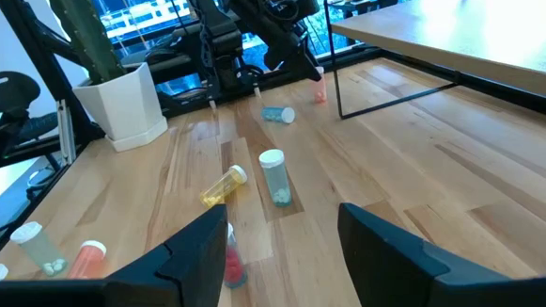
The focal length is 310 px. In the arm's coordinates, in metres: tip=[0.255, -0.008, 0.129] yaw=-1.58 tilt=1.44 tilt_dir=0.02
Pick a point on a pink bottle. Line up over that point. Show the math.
Pink bottle: pixel (86, 269)
Going straight down, the gripper lands: below the image
Offset right in the image ≈ -0.229 m
Offset up in the image ≈ 0.139 m
Image right, in the arm's axes = (cos(yaw), sin(yaw)) = (cos(-1.58), sin(-1.58)) = (-0.009, -1.000)
Image up, in the arm's axes = (-sin(yaw), cos(yaw)) = (1.000, -0.009)
Move = offset right * image right + offset up * image up = -0.229 * (-0.009, -1.000) + 0.139 * (1.000, -0.009) = (0.141, 0.228) m
Goal = tip + move = (0.255, -0.008) + (0.141, 0.228) = (0.396, 0.220) m
Length of the move = sqrt(0.141^2 + 0.228^2) = 0.268 m
Lined up already (within 0.02 m)? 0.268 >= 0.02, so no
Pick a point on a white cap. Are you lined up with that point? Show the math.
White cap: pixel (273, 157)
Going straight down, the gripper lands: below the image
Offset right in the image ≈ -0.016 m
Offset up in the image ≈ 0.198 m
Image right, in the arm's axes = (cos(yaw), sin(yaw)) = (cos(-1.58), sin(-1.58)) = (-0.009, -1.000)
Image up, in the arm's axes = (-sin(yaw), cos(yaw)) = (1.000, -0.009)
Move = offset right * image right + offset up * image up = -0.016 * (-0.009, -1.000) + 0.198 * (1.000, -0.009) = (0.198, 0.014) m
Goal = tip + move = (0.255, -0.008) + (0.198, 0.014) = (0.453, 0.006) m
Length of the move = sqrt(0.198^2 + 0.014^2) = 0.198 m
Lined up (within 0.02 m)? 0.198 >= 0.02, so no
